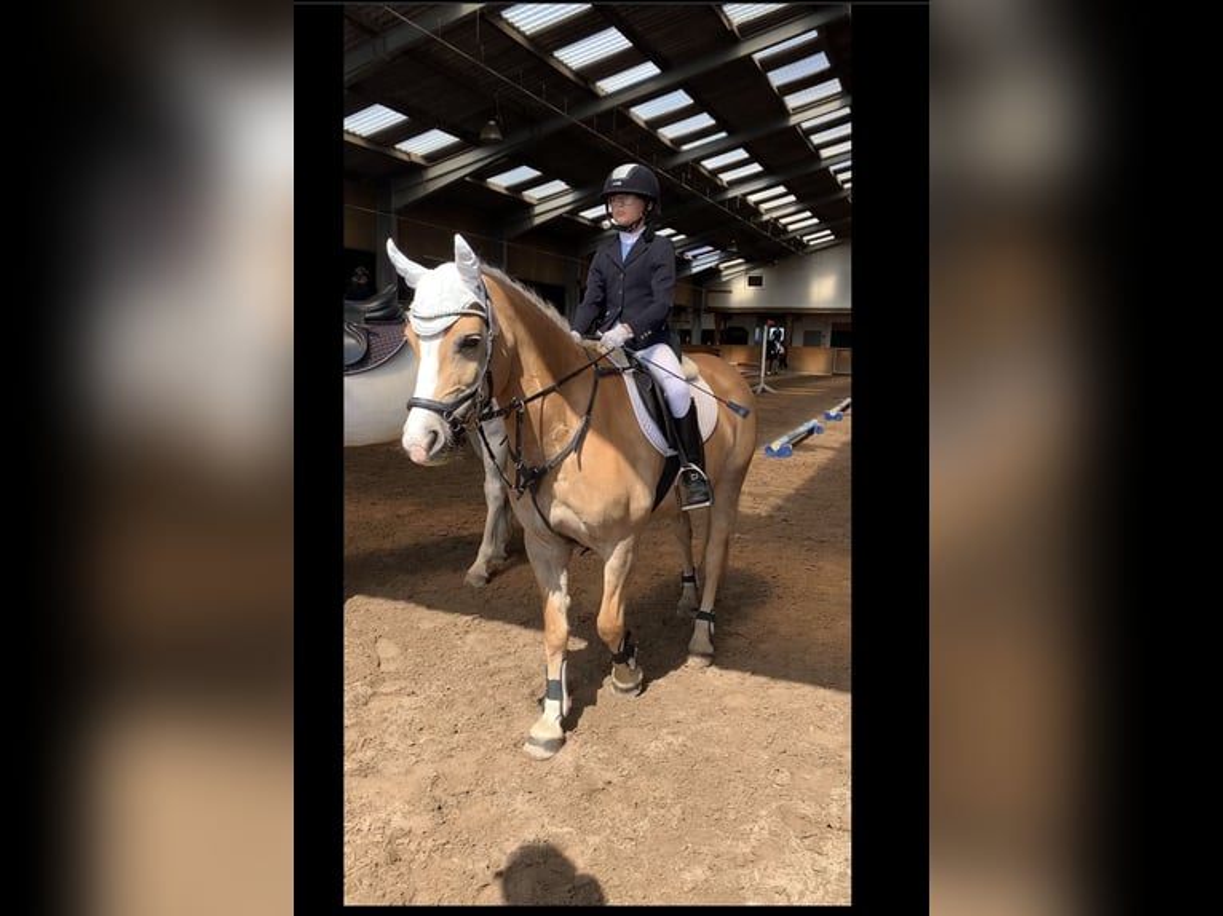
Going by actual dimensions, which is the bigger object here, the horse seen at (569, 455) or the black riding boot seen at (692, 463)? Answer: The horse.
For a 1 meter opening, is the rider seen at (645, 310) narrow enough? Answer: Yes.
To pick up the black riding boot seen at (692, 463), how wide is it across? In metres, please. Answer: About 0.10 meters.
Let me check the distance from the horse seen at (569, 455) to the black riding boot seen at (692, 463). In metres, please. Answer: About 0.60 meters.
